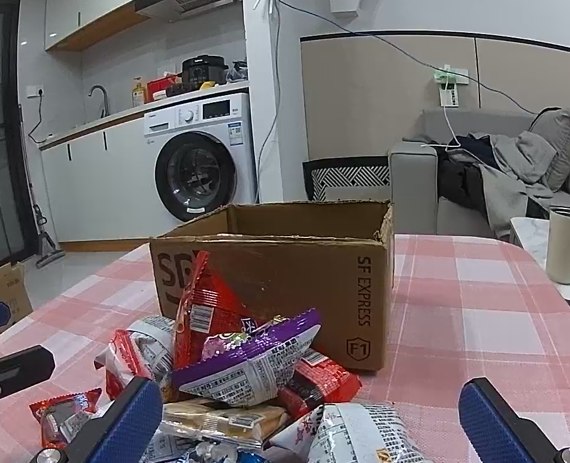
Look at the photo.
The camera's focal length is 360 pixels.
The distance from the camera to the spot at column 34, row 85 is 215.0 centimeters.
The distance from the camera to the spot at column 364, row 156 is 211.9 centimeters.
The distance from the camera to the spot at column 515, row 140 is 141.0 centimeters.
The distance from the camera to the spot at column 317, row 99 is 211.8 centimeters.
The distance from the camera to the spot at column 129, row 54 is 239.8 centimeters.
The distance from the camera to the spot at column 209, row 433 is 15.1 centimeters.
